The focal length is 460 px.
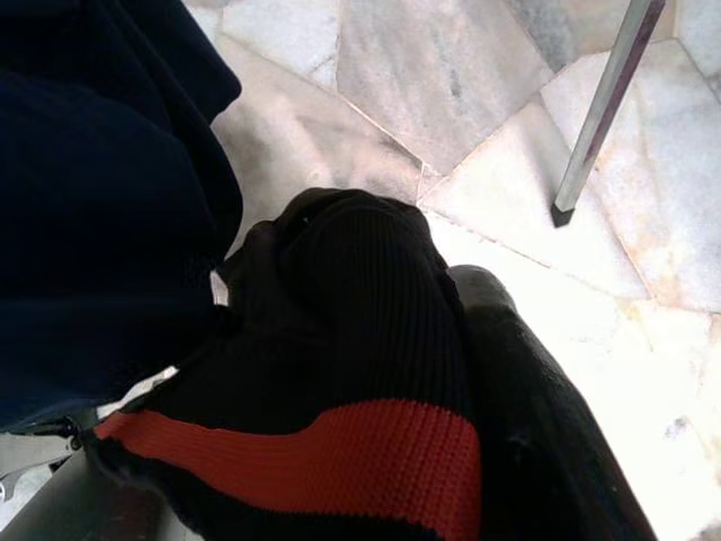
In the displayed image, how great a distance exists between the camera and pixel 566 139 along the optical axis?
670 millimetres

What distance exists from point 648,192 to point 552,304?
0.736 feet

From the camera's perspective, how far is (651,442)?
0.689 m

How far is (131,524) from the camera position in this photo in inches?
3.33

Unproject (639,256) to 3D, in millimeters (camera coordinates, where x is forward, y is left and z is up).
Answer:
(681, -413, 18)

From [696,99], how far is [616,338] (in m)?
0.380

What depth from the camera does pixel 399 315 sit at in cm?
6.3

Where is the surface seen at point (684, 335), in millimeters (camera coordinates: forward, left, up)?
(689, -486, -101)

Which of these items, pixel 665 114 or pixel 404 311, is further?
pixel 665 114

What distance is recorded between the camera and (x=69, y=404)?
0.360 ft

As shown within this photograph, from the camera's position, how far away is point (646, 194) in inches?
26.81

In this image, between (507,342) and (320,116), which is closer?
(507,342)

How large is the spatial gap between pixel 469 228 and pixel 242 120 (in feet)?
1.156

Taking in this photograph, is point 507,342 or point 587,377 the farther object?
point 587,377

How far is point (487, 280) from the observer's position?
0.264 ft

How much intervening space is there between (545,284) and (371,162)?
0.308 m

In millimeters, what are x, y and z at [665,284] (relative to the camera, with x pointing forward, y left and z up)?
(685, -455, -25)

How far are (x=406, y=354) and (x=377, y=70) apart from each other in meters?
0.657

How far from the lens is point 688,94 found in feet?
2.255

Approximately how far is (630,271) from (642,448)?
26.7 cm

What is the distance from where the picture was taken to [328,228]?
0.300 feet
